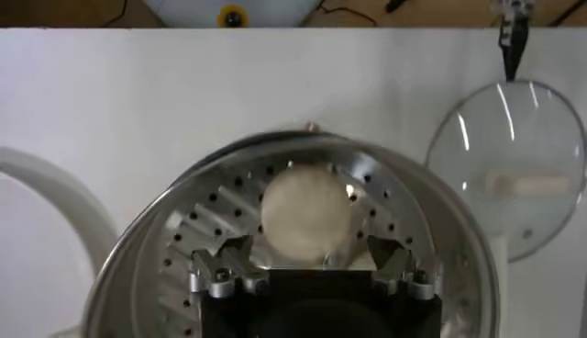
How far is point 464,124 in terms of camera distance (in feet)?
1.461

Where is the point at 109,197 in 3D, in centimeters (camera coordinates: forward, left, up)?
(37.8, 23.8, -3.5)

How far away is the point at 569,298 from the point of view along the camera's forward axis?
53.8cm

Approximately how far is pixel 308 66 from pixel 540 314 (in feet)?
1.946

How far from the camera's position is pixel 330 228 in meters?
0.235

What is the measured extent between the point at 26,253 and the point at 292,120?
1.215 ft

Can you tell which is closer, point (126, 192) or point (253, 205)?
point (253, 205)

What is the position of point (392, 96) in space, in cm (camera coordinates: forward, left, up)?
(42.3, -13.4, 10.3)

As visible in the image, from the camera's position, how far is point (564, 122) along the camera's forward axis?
0.472 m

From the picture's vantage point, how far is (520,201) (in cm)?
48.5

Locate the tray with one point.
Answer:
(404, 230)

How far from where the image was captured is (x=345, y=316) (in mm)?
128

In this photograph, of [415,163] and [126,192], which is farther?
[126,192]

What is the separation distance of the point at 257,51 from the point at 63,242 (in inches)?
13.30

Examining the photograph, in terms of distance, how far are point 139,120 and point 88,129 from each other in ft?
0.197

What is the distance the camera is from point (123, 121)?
368 millimetres

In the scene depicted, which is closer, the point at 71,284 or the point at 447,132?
the point at 71,284

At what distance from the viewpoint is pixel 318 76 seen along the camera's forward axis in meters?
0.402
